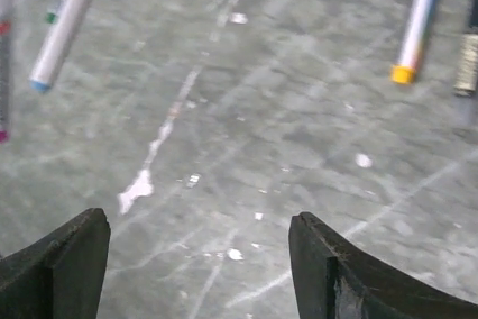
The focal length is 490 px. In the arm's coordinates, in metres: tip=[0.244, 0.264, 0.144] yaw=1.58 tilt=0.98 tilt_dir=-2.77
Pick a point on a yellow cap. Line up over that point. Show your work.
Yellow cap: at (402, 73)
Going straight down, the gripper lands at: (325, 198)
Error right in the image ≈ 0.043 m
Error up in the image ≈ 0.064 m
Image right, in the arm's axes = (cos(yaw), sin(yaw)) = (cos(1.58), sin(1.58)) = (-0.009, 1.000)
Image up, in the arm's axes = (-sin(yaw), cos(yaw)) = (-1.000, -0.009)
Move = error right × image right + error up × image up = 0.043 × (-0.009, 1.000) + 0.064 × (-1.000, -0.009) = (-0.064, 0.042) m
New position = tip + move = (0.244, 0.264) + (-0.064, 0.042) = (0.180, 0.306) m
Length of the move = √((-0.064)² + 0.042²) = 0.077 m
Already lined up (within 0.02 m)? 0.077 ≥ 0.02, so no
